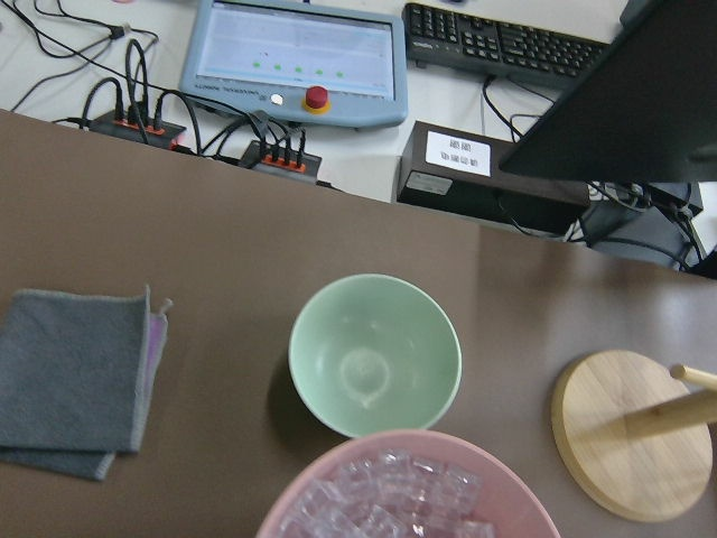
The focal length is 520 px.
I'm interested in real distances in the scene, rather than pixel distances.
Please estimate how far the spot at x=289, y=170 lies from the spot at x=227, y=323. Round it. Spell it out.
twenty-one centimetres
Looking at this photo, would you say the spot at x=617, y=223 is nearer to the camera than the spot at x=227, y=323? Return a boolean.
false
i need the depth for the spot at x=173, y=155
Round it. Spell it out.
fifty-five centimetres
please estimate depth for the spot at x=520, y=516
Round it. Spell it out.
thirty-five centimetres
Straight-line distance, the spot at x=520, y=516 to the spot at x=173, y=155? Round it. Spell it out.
forty-seven centimetres
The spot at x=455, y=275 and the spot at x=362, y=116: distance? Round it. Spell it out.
twenty-five centimetres
